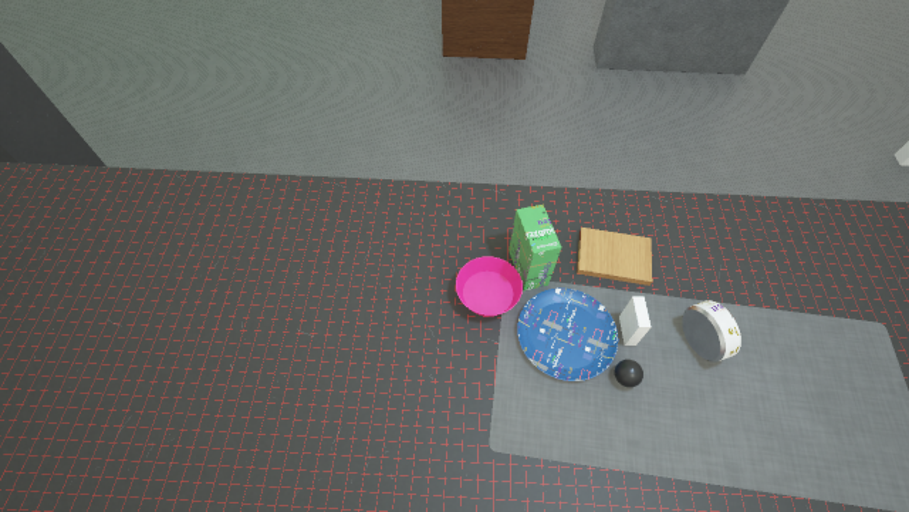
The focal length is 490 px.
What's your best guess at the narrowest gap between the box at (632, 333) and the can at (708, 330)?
68mm
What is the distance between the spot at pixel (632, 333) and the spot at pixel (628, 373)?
60mm
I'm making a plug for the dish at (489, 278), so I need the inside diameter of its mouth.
102mm
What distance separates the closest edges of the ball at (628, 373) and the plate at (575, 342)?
8mm
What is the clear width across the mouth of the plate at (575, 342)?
149mm
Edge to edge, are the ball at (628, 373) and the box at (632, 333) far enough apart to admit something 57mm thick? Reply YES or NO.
NO
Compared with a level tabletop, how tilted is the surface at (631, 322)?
89 degrees
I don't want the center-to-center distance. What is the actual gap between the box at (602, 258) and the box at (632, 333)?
64mm
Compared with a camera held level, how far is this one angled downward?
58 degrees
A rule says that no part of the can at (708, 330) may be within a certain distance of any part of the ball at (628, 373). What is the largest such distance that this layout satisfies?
98mm
